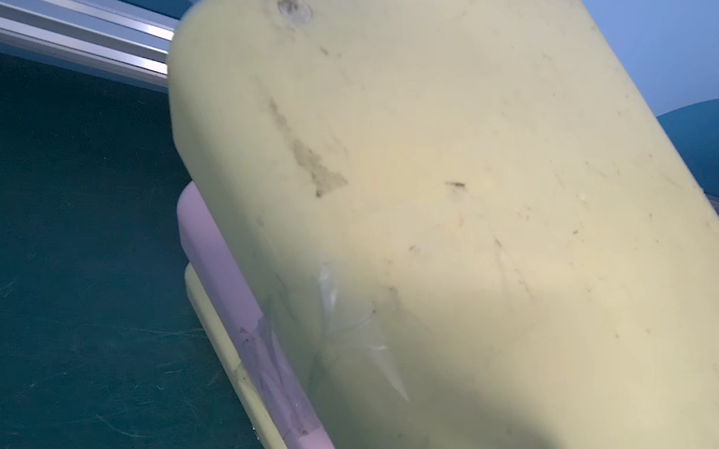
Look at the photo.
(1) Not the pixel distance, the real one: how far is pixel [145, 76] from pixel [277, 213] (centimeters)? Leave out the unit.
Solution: 24.8
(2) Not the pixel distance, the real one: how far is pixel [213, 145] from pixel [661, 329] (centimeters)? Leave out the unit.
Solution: 14.8
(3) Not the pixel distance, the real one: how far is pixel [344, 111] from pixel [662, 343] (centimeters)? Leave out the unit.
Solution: 12.2
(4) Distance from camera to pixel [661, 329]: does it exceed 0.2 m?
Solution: Nope
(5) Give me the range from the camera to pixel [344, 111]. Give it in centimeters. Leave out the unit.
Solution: 11.4
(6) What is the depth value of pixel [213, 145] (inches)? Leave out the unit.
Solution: 4.3
